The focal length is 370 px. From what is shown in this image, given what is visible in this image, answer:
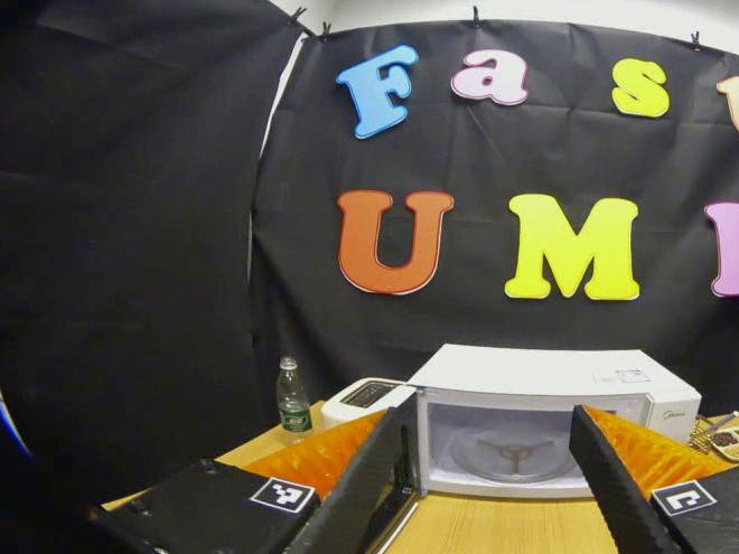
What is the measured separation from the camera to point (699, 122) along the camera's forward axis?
0.558 metres

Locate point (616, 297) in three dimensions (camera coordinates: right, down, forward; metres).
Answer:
(0.562, 0.063, 0.682)

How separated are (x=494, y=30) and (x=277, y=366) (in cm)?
131.6

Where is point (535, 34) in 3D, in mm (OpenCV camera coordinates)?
(429, -856, 772)

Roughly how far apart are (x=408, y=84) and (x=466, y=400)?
36.95 inches

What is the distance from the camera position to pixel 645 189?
659 mm

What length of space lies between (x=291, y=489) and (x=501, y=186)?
0.855 metres

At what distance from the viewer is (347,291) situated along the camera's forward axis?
90.1 centimetres

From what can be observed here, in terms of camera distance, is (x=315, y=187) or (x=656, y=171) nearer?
(x=656, y=171)

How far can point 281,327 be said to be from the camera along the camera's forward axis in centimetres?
97.2

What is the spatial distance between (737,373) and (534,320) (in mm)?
576

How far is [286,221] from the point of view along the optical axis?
0.957 m

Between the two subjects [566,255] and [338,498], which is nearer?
[338,498]

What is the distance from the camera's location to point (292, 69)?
3.230 feet

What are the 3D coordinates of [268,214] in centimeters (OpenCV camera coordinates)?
(-29.3, -18.6, 96.5)

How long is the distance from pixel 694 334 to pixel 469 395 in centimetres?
64.3

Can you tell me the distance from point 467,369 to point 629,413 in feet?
0.792

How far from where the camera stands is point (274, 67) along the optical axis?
0.914 metres

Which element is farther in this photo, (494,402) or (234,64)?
(234,64)

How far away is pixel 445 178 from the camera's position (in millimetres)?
849

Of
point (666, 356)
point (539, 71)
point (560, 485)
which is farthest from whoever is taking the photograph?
point (539, 71)

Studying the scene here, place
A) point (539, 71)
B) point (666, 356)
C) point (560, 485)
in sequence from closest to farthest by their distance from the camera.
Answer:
point (560, 485), point (666, 356), point (539, 71)

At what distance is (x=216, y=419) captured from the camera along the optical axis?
86.7 centimetres
